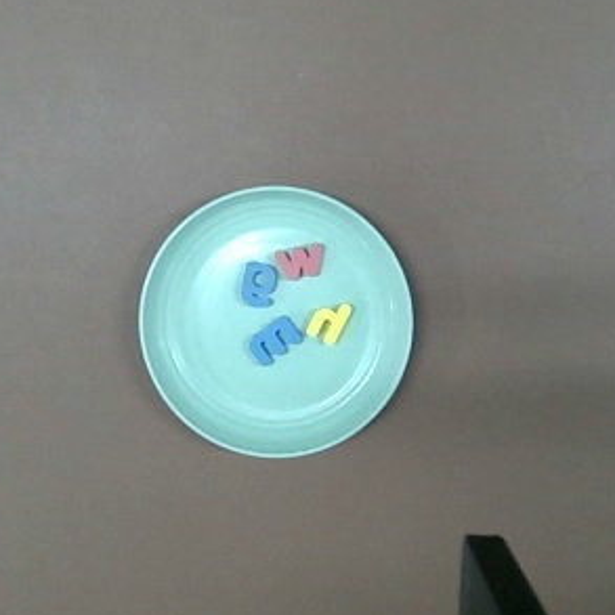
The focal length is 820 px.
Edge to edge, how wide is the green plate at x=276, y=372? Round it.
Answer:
The true width of the green plate at x=276, y=372 is 20 centimeters.
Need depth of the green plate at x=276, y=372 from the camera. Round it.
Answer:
From the viewpoint of this photo, the green plate at x=276, y=372 is 62 centimeters away.
